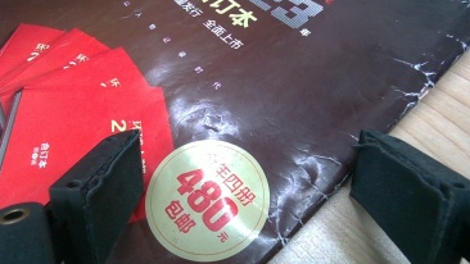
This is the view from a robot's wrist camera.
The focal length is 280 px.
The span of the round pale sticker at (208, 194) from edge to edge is 4.2 centimeters.
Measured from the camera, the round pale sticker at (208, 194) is 9.6 centimeters away.
